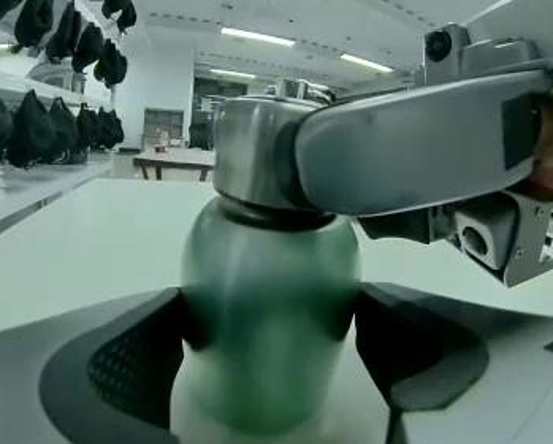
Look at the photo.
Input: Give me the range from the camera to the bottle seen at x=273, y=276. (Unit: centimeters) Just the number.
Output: 8.2
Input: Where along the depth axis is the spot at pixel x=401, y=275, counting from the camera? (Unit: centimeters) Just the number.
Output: 25.0
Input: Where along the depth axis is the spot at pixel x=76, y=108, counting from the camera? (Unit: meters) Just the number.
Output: 0.898
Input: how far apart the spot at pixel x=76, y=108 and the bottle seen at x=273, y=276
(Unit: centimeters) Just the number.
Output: 141.8
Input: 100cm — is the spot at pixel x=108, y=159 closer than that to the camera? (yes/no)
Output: No
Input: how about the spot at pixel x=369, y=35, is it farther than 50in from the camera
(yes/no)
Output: Yes
